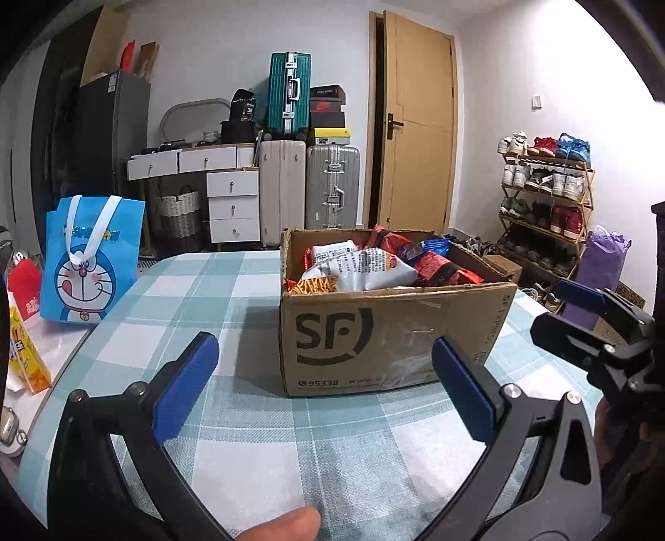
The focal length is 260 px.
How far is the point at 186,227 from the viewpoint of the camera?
2071mm

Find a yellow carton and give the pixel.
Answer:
[25, 354]

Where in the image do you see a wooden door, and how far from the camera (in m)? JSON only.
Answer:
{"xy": [416, 133], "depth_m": 2.482}

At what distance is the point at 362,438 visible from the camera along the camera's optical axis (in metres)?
0.207

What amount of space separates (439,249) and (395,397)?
210mm

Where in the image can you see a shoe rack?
[545,196]

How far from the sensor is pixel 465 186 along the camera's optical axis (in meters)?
2.758

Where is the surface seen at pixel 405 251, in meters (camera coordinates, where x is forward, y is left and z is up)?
(0.330, -0.108, 0.014)

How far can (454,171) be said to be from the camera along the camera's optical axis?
9.151ft

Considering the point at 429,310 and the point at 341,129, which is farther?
the point at 341,129

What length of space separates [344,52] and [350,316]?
112.75 inches

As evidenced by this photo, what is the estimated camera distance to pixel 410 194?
8.982ft

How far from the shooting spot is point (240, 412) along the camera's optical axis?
229 millimetres

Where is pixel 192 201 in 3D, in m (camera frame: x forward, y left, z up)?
(2.045, 1.187, 0.540)

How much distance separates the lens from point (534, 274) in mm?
1576

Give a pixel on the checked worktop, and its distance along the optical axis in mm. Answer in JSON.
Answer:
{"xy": [258, 450], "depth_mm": 188}

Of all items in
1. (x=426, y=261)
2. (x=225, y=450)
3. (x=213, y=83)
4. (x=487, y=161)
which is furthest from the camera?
(x=487, y=161)

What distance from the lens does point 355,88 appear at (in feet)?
7.242

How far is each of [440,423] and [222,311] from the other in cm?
36.6

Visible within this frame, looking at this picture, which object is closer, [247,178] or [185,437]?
[185,437]

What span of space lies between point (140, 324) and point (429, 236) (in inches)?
20.12
